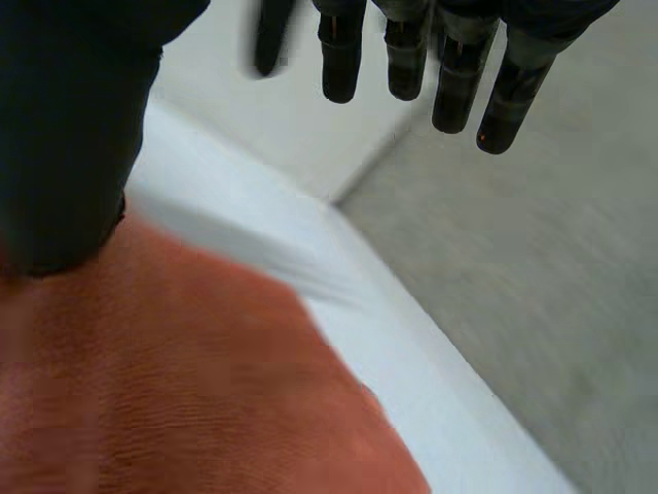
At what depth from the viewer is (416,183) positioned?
870 mm

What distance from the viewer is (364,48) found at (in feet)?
2.372

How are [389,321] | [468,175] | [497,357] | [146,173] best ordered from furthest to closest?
[468,175] > [497,357] > [389,321] > [146,173]

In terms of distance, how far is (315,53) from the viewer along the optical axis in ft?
2.248

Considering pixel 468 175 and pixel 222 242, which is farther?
pixel 468 175

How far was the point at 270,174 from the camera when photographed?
0.662m

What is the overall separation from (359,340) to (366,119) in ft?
1.764

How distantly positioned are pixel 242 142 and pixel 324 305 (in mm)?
416

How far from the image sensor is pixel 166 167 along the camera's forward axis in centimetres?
40.6

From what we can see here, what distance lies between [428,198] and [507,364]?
35.8 centimetres

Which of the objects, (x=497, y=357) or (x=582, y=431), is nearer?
(x=582, y=431)

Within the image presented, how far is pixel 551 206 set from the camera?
67.9 cm

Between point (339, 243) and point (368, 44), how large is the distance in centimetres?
36.6

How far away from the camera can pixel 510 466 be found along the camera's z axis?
17.85 inches

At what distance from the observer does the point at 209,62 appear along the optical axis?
0.614 m

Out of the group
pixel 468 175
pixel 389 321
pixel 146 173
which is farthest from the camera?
pixel 468 175

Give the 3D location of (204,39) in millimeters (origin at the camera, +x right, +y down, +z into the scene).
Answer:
(-179, -300, 592)

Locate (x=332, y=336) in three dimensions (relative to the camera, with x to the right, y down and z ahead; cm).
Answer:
(0.7, 8.9, 38.9)

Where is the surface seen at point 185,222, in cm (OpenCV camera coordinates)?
(-12.1, -1.8, 35.0)

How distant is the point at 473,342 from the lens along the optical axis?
2.262 feet

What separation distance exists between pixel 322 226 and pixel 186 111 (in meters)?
0.282

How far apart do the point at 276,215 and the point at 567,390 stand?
1.598 ft

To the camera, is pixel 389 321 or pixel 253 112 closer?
pixel 389 321
